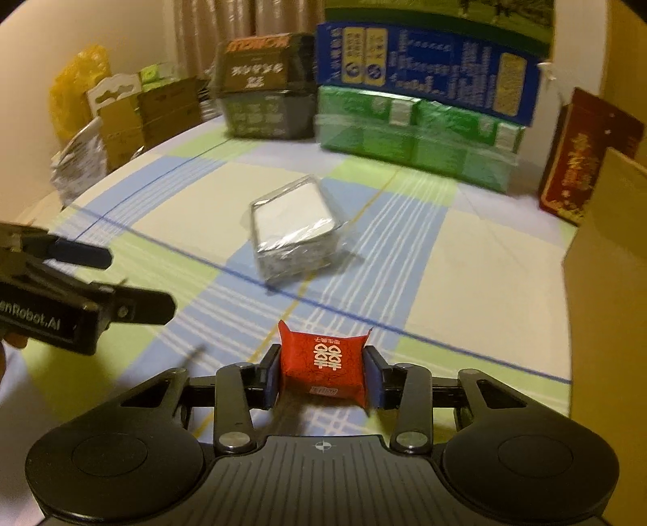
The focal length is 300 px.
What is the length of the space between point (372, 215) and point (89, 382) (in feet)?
0.895

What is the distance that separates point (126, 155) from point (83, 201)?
791mm

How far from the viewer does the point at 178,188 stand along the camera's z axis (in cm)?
33.1

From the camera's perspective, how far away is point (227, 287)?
0.698 feet

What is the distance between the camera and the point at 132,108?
0.811 m

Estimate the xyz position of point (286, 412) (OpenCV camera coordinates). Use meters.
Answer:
(-0.017, 0.070, 0.146)

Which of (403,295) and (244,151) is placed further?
(244,151)

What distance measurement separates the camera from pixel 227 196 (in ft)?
1.021

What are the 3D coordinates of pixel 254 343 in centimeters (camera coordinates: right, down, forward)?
(-4.0, 4.0, 17.9)

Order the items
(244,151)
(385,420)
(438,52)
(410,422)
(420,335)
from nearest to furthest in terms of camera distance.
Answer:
(410,422) < (385,420) < (420,335) < (438,52) < (244,151)

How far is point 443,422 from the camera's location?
0.126 metres

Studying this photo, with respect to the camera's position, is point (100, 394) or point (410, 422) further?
point (100, 394)

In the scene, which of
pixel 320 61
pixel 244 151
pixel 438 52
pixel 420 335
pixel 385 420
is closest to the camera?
pixel 385 420

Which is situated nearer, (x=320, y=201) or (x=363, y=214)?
(x=320, y=201)

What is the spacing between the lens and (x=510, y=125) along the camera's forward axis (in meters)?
0.263

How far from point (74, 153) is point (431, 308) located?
119.3 centimetres

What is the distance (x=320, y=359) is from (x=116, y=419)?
0.269 ft

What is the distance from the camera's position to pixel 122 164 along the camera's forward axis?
942mm

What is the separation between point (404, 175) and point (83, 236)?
393 millimetres

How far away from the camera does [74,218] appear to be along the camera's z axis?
0.304 meters

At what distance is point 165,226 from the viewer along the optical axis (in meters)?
0.274

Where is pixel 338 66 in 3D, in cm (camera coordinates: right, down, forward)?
(2.3, -26.7, 31.5)

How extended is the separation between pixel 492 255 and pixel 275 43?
15.19 inches
